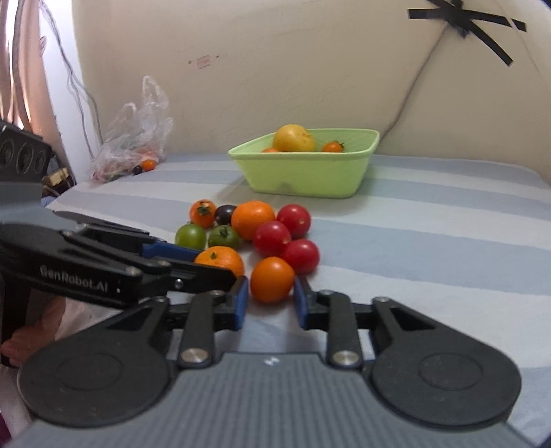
Question: Taking the plastic bag near (136, 134) as the fixed target, in which direction, right or left, must the orange tomato near (272, 277) travel within the frame? Return JSON.
Answer: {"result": "left"}

Question: Image-space vertical direction needed to move the yellow fruit near (291, 137) onto the red tomato near (270, 240): up or down? Return JSON.
Answer: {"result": "down"}

Question: which direction does the plastic bag near (136, 134) need to be dragged to reach the red tomato near (270, 240), right or left? Return JSON.
Answer: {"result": "right"}

Question: The plastic bag near (136, 134) stays put; if you carried the light green basket near (318, 174) there, would you move it right or left across the image? Return JSON.
Answer: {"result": "left"}

Question: depth check: moving the light green basket near (318, 174) to the orange tomato near (272, 277), does it go closer to the camera or farther from it? Return JSON.
Answer: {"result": "closer"}

Question: How far should the plastic bag near (136, 134) move left/right, up/down and forward/back, in the camera's frame, to reach where the yellow fruit near (291, 137) is? Measure in cm. Positive means right and down and forward. Return JSON.
Answer: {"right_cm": 36.1, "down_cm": 9.4, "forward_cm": -19.0}

